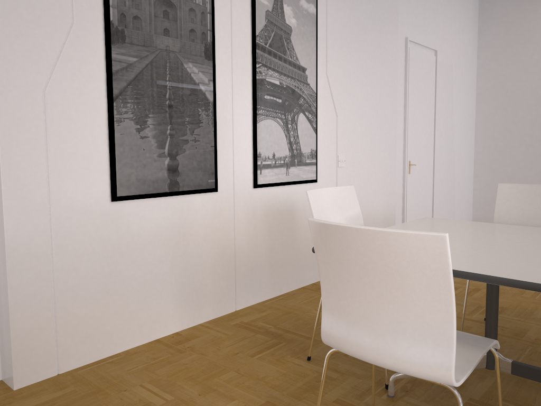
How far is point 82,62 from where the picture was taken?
8.03ft

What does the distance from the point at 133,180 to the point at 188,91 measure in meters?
0.68

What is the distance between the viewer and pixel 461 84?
684cm

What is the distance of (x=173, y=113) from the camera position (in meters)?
2.87

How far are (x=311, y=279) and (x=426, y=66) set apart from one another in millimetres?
3350

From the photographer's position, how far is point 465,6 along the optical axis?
6782 mm

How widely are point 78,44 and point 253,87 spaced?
1.30 m

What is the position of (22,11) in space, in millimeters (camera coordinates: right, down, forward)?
(-1175, -861, 2219)

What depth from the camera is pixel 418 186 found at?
5.88 m

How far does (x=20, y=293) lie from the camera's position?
89.8 inches

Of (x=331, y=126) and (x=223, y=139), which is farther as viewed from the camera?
(x=331, y=126)

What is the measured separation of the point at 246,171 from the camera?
339 cm

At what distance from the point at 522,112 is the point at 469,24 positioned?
153 centimetres

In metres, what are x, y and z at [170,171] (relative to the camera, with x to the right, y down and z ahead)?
(-0.61, -0.13, 2.88)

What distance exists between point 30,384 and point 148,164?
4.23 ft

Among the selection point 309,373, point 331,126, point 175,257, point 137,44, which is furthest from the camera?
point 331,126

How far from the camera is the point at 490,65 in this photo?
7.14 m

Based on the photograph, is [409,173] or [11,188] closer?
[11,188]

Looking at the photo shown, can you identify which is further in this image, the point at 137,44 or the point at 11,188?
the point at 137,44

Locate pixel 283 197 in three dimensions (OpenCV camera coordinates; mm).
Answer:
(107, 38, 3727)

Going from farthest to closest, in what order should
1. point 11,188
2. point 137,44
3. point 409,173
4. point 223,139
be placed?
1. point 409,173
2. point 223,139
3. point 137,44
4. point 11,188

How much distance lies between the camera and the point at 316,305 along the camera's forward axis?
11.4 feet

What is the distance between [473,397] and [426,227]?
2.88 feet
